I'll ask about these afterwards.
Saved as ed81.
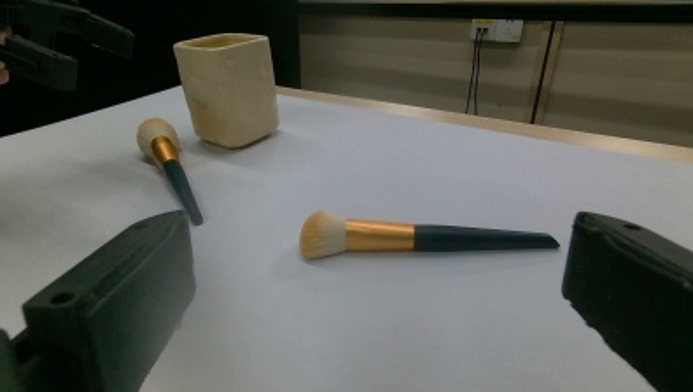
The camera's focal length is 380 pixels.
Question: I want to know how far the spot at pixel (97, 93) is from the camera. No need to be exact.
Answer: I'd estimate 83 cm.

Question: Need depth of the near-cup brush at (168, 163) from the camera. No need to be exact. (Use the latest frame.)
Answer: That's 36 cm.

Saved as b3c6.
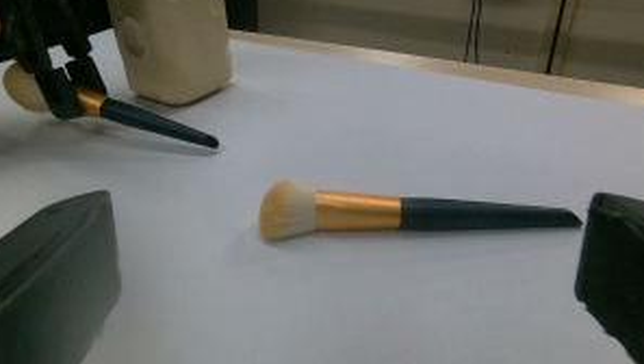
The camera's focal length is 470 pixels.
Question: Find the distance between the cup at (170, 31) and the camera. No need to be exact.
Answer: It's roughly 38 cm from the lens.

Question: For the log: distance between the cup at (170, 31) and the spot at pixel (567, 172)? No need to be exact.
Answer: Somewhere around 31 cm.

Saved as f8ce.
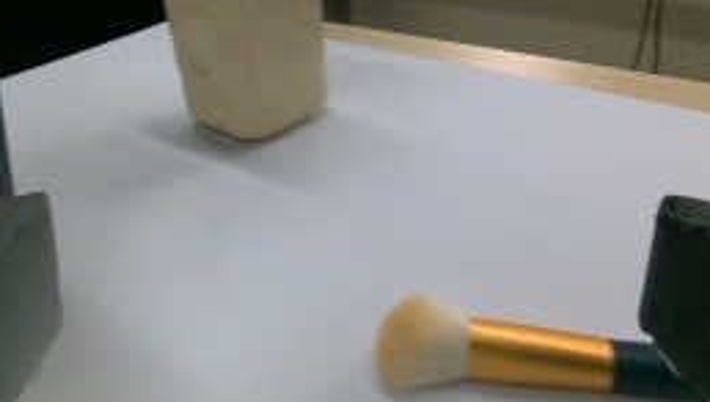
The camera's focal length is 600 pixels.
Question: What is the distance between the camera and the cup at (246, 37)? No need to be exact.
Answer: 34 cm.

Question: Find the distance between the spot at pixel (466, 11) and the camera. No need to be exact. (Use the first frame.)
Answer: Depth: 104 cm.

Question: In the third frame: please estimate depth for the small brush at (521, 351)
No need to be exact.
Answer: Around 21 cm.

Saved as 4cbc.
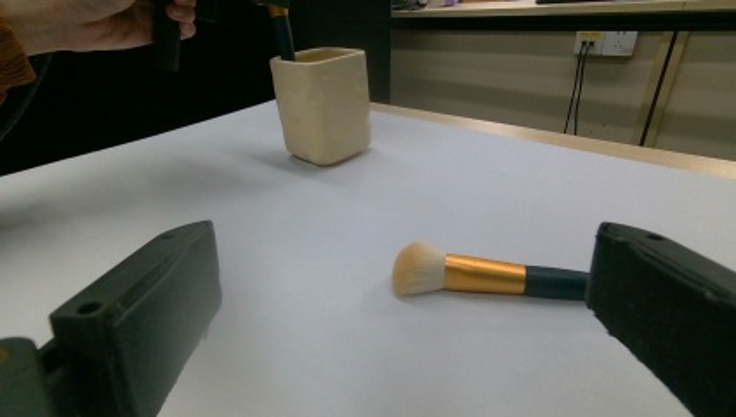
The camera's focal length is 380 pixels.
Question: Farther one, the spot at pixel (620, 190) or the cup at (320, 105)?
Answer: The cup at (320, 105) is the more distant one.

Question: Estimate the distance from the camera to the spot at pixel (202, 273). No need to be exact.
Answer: About 8 cm from the camera.

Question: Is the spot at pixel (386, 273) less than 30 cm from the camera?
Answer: Yes.

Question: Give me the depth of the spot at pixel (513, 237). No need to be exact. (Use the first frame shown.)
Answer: It's 25 cm away.

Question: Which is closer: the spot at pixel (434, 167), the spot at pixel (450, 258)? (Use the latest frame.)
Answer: It's the spot at pixel (450, 258).

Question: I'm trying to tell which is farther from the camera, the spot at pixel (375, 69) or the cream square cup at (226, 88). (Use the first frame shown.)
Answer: I'd go with the spot at pixel (375, 69).

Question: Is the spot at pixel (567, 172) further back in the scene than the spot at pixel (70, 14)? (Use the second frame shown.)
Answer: No.

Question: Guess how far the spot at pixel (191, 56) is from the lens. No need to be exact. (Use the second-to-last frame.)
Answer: 37 cm, roughly.

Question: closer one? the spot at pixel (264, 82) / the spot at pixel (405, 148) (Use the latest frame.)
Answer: The spot at pixel (405, 148), I think.

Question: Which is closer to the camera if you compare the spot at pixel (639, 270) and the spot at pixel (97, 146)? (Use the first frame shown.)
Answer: The spot at pixel (639, 270) is nearer the lens.

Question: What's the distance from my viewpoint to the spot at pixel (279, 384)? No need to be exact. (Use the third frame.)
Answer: About 22 cm.

